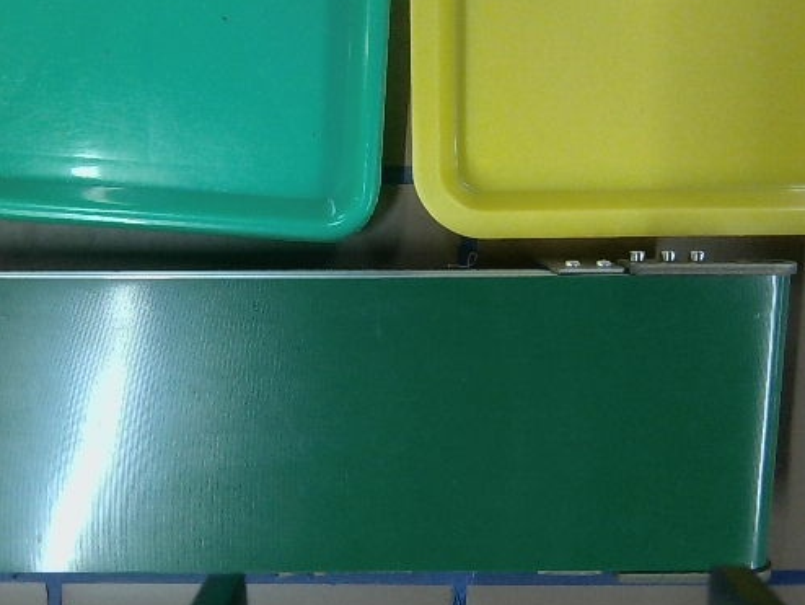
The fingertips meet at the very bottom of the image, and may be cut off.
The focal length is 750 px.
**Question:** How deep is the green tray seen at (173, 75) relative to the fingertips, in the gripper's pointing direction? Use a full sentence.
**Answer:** In the gripper's forward direction, the gap from the tips to the green tray seen at (173, 75) measures 257 millimeters.

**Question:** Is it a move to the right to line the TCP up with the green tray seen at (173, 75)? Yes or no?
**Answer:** no

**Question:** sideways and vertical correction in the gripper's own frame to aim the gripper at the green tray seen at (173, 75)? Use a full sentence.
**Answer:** To line the gripper up with the green tray seen at (173, 75) in its own frame, it should move 143 millimeters to the left and 162 millimeters up.

